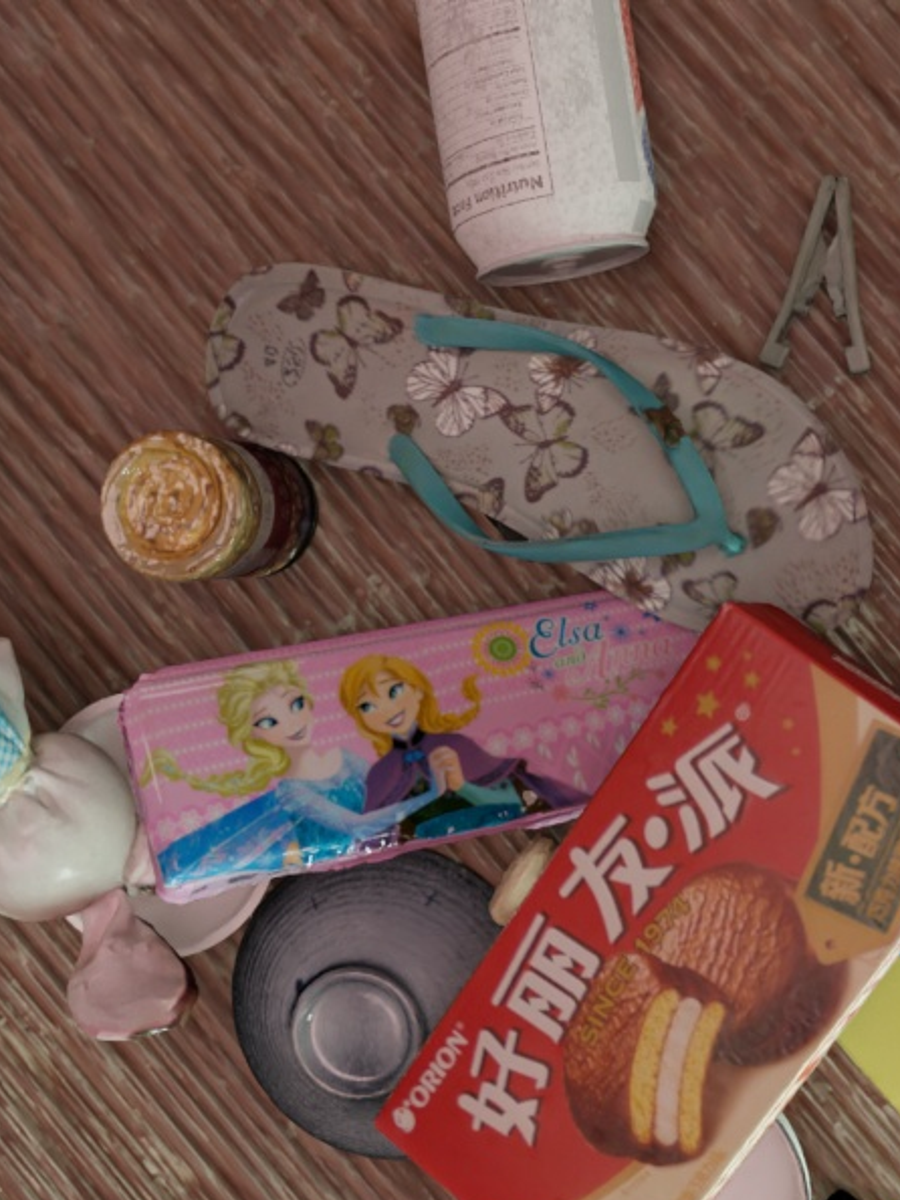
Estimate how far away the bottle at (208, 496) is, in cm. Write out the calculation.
Edges: (99, 503), (317, 503)
Physical span ≈ 8.5 cm
Apparent span = 317 - 99 = 218 px
Focal length ≈ 1850 px
Distance from the camera = focal length · physical span / apparent span = 1850 · 8.5 / 218 = 72.1 cm
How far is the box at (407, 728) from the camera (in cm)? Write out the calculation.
Edges: (127, 762), (694, 644)
Physical span ≈ 21.9 cm
Apparent span = √((694 - 127)² + (762 - 644)²) = 579 px
Distance from the camera = focal length · physical span / apparent span = 1850 · 21.9 / 579 = 70.0 cm
